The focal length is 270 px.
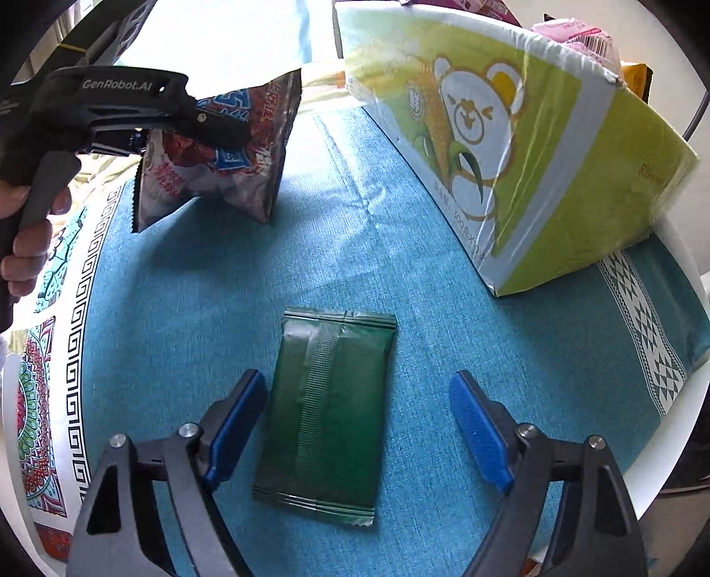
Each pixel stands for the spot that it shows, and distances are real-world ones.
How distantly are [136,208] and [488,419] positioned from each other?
0.23 m

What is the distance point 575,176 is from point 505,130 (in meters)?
0.03

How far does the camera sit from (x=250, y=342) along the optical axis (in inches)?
4.83

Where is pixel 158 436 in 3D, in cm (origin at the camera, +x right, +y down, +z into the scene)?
(-10.1, 6.9, 9.8)

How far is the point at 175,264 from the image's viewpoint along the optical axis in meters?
0.15

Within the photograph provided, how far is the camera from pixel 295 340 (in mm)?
122

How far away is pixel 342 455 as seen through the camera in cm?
9.9

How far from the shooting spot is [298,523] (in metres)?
0.08

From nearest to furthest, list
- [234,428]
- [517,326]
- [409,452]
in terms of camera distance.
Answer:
[234,428]
[409,452]
[517,326]

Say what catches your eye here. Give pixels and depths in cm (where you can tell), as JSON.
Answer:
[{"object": "bag", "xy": [249, 178], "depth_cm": 13.8}, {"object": "flat dark green packet", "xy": [329, 409], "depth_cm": 10.8}, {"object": "yellow-green cardboard box", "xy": [555, 178]}]

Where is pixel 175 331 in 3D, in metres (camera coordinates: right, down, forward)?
(-0.100, 0.016, 0.125)

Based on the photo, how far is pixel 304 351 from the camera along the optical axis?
11.9cm

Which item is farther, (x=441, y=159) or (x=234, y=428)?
(x=441, y=159)

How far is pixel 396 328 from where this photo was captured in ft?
0.42

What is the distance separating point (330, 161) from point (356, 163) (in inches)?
0.81

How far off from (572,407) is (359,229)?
158 millimetres

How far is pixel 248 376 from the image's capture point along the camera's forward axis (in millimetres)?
100

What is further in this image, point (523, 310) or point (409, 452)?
point (523, 310)
